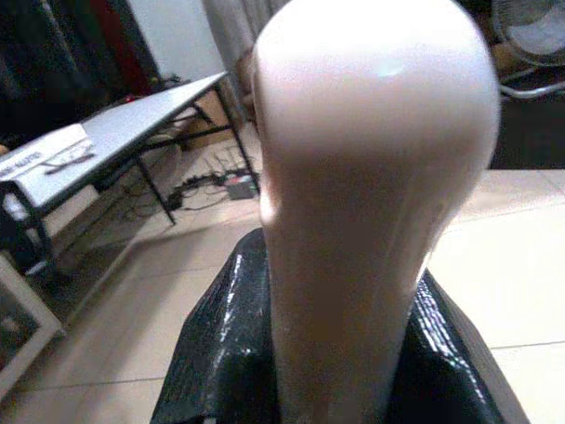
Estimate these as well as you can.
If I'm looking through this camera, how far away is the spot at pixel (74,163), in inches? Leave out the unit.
35.1

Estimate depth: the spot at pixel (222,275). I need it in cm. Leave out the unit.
7.3

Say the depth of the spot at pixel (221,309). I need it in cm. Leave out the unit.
6.2

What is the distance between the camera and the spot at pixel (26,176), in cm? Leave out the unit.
92.6

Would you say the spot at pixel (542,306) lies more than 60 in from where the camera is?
No.

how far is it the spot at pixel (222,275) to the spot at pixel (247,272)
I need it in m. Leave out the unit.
0.009

